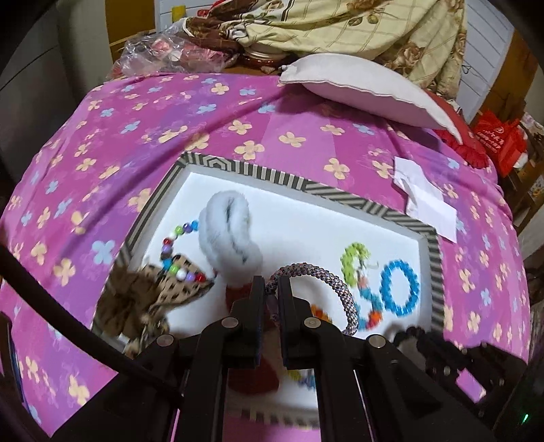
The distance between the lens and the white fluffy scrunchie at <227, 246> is 153 millimeters.
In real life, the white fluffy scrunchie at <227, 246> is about 81 millimeters long.
